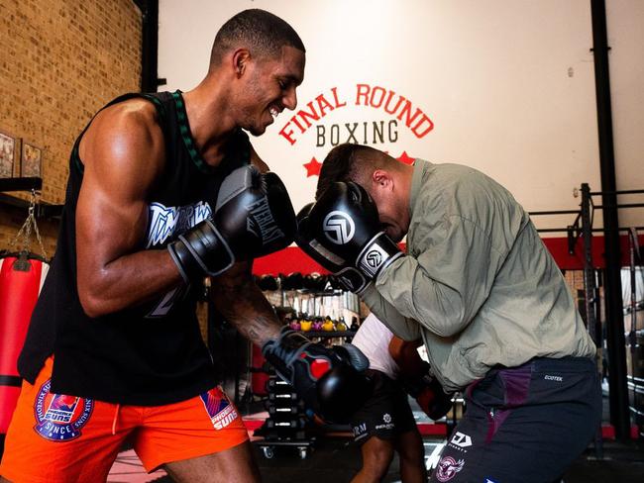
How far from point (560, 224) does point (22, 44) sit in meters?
5.17

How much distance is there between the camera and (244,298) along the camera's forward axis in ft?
7.24

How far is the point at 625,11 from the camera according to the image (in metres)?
6.84

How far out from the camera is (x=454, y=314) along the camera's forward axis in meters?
1.78

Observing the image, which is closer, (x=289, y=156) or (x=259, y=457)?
(x=259, y=457)

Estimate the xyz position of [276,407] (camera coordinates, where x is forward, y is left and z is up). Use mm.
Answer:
(5609, 379, -1397)

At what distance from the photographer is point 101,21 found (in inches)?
270

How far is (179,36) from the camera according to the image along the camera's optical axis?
7.85m

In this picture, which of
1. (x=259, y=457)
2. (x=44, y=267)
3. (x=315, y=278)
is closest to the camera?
(x=44, y=267)

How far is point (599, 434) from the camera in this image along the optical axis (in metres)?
5.12

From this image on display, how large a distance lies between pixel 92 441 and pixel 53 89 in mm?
4861

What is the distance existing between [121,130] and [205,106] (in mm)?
355

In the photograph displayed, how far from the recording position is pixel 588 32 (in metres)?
6.86

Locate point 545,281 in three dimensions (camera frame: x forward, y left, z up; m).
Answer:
(1.90, -0.64, -0.11)

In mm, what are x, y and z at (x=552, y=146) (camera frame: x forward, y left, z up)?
(6750, -2334, 958)

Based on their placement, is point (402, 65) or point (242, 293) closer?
point (242, 293)

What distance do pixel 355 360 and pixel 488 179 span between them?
27.5 inches

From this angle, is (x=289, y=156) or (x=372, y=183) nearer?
(x=372, y=183)

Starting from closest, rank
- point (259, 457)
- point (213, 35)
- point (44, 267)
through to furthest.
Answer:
point (44, 267), point (259, 457), point (213, 35)

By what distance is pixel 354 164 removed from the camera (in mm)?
2205

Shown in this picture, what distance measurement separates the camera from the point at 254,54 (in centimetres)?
197

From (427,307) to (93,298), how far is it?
87cm

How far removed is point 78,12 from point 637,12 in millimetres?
5579
